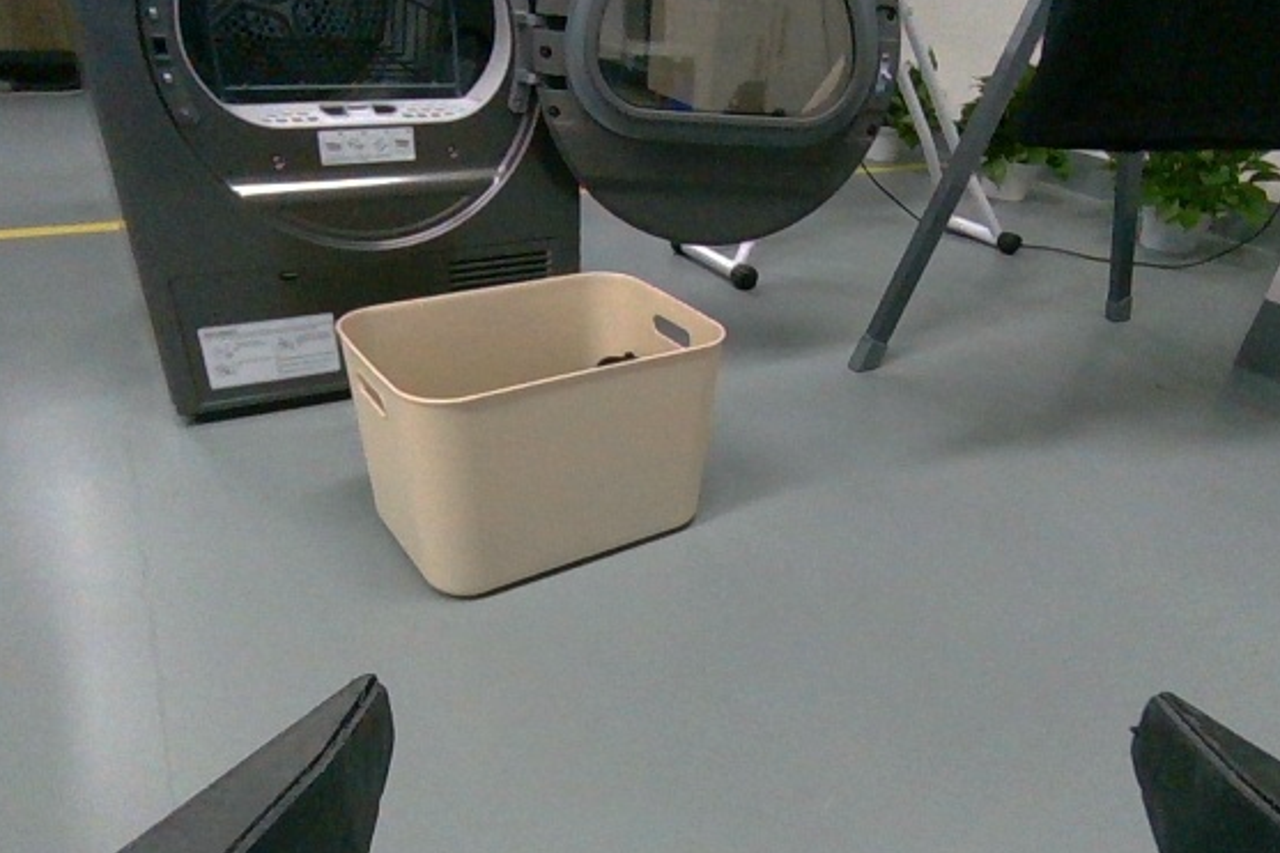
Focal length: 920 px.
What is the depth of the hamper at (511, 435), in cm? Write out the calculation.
Actual size ≈ 37.8 cm
Edges: (368, 462), (714, 399)
Apparent size = √((714 - 368)² + (462 - 399)²) = 352 px
Depth = focal length × actual size / apparent size = 920 × 37.8 / 352 = 98.8 cm
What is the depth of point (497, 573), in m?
0.97
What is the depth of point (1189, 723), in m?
0.09
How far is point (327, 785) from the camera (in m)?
0.08
